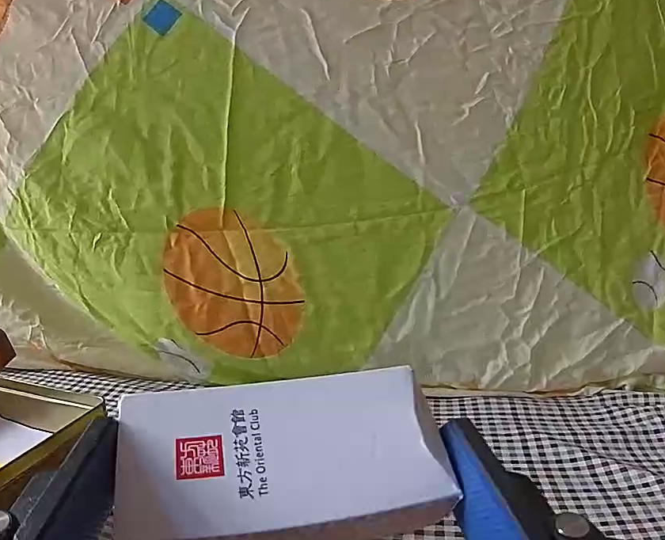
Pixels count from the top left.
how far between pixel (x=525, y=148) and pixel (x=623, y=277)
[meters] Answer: 0.185m
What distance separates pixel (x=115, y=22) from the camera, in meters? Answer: 0.482m
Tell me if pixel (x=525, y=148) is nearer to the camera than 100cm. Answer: yes
